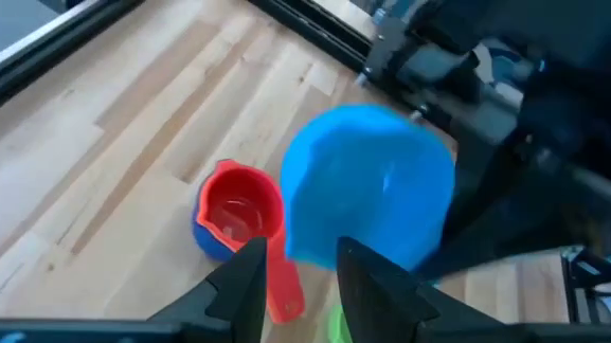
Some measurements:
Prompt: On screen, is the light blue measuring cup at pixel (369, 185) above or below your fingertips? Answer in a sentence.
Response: The light blue measuring cup at pixel (369, 185) appears above the fingertips in the image.

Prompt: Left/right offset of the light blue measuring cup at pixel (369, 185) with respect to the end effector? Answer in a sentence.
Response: It comes to 28 mm right.

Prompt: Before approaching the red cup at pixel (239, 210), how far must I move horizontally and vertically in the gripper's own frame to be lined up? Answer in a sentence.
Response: You'd move 47 mm left and 77 mm down.

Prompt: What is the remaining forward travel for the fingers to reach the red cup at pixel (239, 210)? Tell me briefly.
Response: About 220 mm along the axis.

